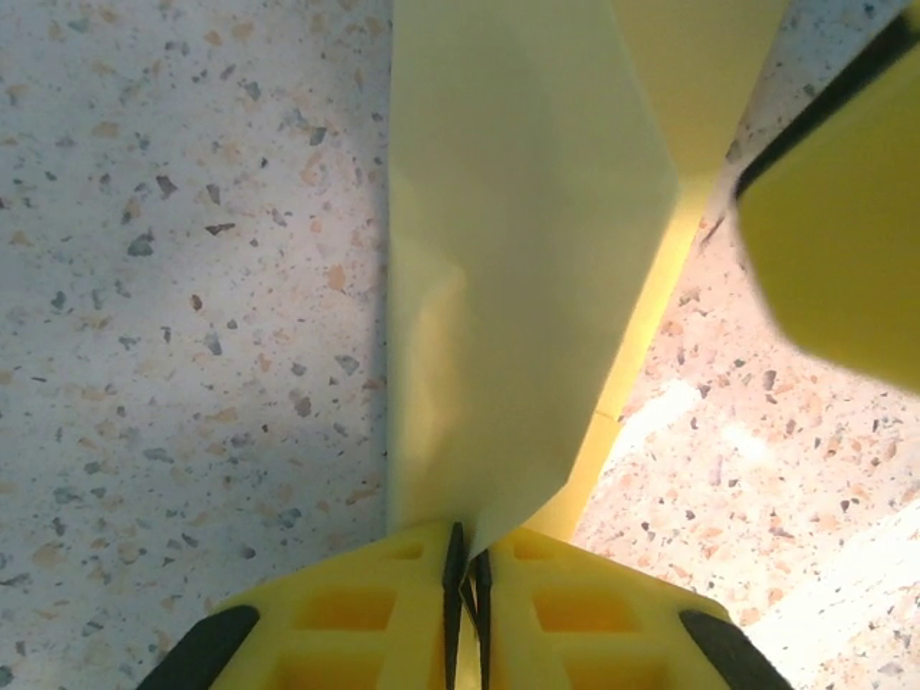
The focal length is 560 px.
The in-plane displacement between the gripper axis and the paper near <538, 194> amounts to 1.1 cm to the right and 5.3 cm up.
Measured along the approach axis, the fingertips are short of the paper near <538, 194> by 2.7 cm.
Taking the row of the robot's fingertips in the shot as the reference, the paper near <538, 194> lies above it.
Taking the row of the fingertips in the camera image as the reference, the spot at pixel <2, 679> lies below it.
